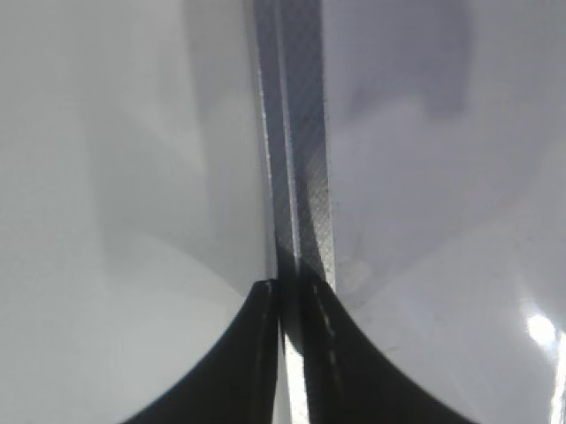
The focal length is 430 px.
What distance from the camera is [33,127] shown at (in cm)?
11.2

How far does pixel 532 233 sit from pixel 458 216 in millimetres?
27

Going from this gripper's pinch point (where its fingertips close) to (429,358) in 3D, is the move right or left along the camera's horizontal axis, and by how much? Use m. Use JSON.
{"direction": "right", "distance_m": 0.047}

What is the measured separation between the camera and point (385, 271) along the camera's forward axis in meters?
0.14

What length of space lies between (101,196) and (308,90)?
0.207 ft

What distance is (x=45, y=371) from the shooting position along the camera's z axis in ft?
0.43

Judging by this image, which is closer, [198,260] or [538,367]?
[198,260]

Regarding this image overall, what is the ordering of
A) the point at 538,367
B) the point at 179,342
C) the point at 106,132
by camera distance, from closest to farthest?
the point at 106,132 → the point at 179,342 → the point at 538,367

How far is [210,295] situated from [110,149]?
51 millimetres

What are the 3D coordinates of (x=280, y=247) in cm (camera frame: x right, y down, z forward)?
(-0.1, 1.5, 12.9)

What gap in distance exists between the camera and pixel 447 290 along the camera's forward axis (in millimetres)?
140

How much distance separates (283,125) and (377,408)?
0.08m

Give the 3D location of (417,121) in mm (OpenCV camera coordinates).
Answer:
(38, -22, 124)

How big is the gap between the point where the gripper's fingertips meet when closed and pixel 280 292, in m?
0.01

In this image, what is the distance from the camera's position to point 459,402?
154 millimetres

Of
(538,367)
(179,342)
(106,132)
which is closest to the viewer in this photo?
(106,132)

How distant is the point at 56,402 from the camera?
13.4cm

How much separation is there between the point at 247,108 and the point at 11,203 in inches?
2.65

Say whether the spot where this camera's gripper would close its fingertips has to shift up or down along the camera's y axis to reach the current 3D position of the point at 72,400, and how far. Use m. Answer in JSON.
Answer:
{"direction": "down", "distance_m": 0.031}

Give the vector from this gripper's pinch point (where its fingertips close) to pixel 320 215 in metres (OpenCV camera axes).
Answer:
(0.009, -0.026, 0.007)

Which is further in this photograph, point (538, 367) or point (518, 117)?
point (538, 367)

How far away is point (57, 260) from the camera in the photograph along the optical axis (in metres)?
0.12

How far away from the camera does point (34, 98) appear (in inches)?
4.33

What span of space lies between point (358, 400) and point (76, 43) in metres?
0.10

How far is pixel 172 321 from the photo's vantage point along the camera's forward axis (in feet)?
0.44

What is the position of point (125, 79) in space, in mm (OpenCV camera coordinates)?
(-40, -30, 112)

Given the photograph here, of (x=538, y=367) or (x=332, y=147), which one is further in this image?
(x=538, y=367)
